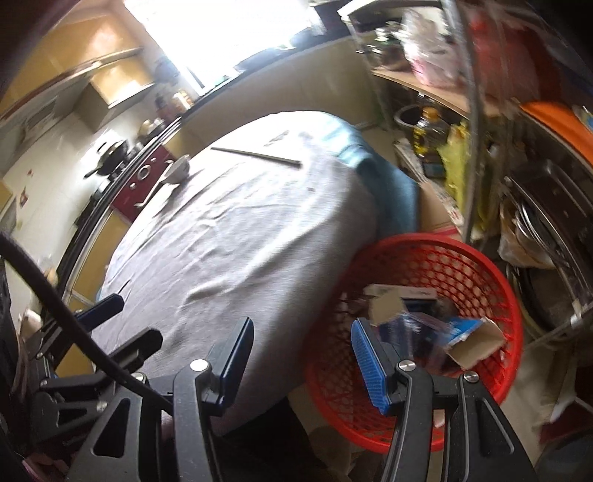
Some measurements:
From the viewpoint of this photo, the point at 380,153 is 122 centimeters away.
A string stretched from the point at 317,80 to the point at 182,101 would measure 123 centimeters.
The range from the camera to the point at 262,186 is 36 centimeters.
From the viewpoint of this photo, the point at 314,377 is 21 centimeters away.
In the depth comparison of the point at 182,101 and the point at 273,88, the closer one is the point at 273,88.
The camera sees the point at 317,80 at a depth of 112 centimeters.
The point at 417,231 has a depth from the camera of 38 centimeters.
